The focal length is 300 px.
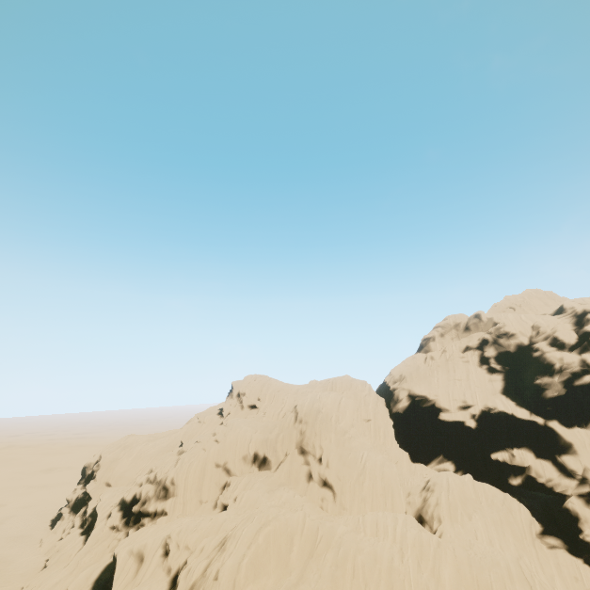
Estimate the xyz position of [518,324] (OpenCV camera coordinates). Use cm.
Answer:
(3981, 550, 5314)

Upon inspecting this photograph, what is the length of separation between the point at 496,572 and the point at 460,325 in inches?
1690

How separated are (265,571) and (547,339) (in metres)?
51.1

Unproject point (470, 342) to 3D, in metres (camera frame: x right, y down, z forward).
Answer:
(33.75, 9.41, 57.69)

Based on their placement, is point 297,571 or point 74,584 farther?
point 74,584

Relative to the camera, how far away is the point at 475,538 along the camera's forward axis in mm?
31958

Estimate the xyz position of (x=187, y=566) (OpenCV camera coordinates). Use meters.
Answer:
(-8.69, 22.13, 24.33)

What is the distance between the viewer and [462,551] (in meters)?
29.5

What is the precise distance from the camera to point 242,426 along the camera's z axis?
42952 mm

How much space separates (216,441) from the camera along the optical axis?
41904 mm

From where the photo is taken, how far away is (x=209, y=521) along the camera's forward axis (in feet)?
96.8

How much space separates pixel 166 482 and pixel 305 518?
828 inches

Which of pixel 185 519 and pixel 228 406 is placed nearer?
pixel 185 519

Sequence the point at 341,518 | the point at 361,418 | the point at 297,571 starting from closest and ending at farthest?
the point at 297,571
the point at 341,518
the point at 361,418

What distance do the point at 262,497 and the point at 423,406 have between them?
3216cm

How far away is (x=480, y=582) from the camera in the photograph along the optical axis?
26671 mm

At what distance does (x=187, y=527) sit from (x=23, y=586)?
29796mm

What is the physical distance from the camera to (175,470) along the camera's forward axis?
1509 inches

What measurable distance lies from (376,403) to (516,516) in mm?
22909

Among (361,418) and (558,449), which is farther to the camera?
(361,418)

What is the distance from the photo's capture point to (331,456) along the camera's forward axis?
38.8 metres

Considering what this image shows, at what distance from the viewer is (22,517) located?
66.1 metres

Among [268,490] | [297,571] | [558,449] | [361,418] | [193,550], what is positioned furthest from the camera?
[361,418]
